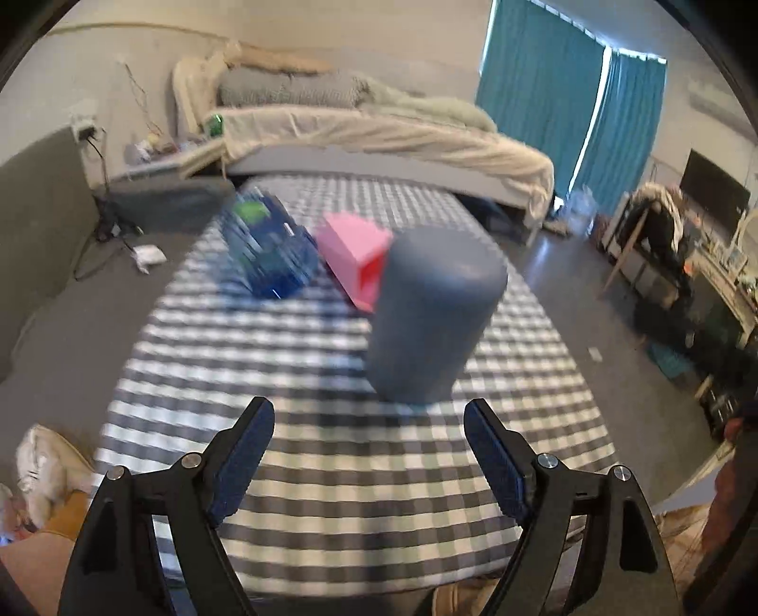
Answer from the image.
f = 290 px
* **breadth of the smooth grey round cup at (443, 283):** 0.061 metres
